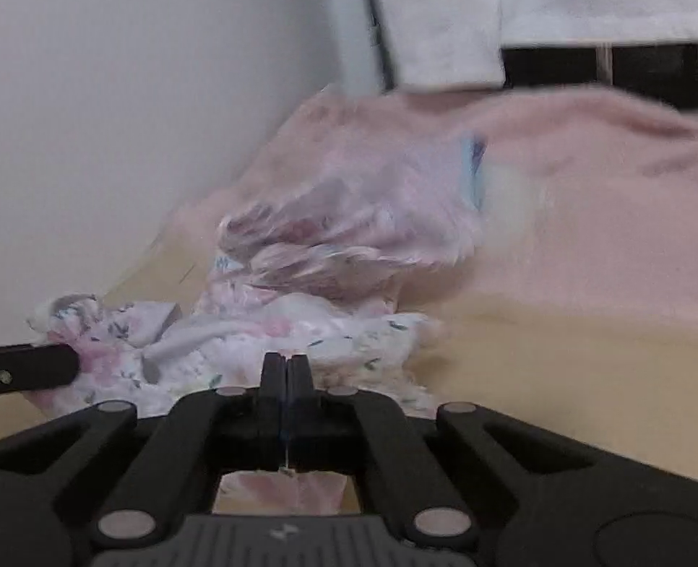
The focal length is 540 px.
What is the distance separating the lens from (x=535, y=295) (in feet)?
1.103

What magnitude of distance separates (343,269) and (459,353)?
0.088 meters

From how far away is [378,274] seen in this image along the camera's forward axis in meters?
0.343

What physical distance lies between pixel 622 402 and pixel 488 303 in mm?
116

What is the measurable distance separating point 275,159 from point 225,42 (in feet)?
0.486

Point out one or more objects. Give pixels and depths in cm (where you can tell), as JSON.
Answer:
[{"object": "pink blanket", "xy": [615, 196], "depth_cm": 38.8}, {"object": "garment", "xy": [232, 334]}, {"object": "white wall", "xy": [1, 37], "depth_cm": 32.8}]

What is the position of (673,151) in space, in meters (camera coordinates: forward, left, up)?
(0.441, -0.314, 0.118)

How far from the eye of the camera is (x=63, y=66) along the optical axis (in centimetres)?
38.6

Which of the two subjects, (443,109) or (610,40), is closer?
(610,40)

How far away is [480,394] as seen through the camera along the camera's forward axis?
286 millimetres

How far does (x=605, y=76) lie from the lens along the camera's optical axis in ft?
1.700

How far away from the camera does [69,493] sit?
61mm

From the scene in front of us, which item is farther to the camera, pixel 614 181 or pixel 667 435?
pixel 614 181

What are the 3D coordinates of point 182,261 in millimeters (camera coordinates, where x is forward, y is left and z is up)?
(457, 145, 18)

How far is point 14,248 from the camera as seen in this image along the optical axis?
38.1 centimetres

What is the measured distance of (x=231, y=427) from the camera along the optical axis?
9.2cm

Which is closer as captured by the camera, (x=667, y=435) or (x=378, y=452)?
(x=378, y=452)

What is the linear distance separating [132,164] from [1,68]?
0.531ft
